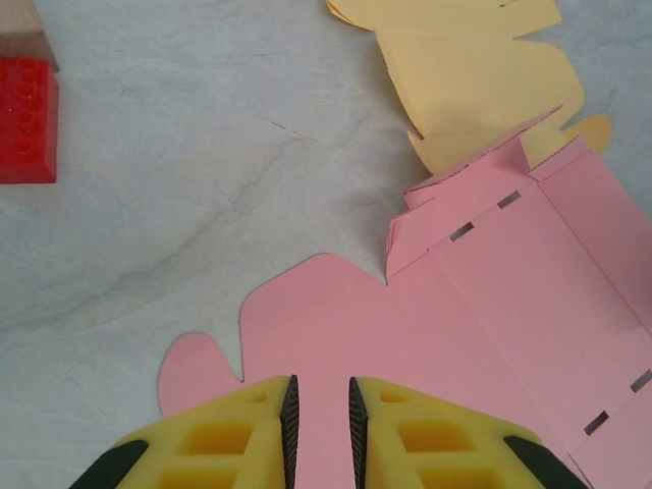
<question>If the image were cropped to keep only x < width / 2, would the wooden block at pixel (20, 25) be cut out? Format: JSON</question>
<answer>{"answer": "no"}</answer>
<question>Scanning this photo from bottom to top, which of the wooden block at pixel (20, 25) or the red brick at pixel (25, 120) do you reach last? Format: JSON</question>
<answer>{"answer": "the wooden block"}</answer>
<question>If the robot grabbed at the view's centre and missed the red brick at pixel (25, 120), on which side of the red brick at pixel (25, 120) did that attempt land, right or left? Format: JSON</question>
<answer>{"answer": "right"}</answer>
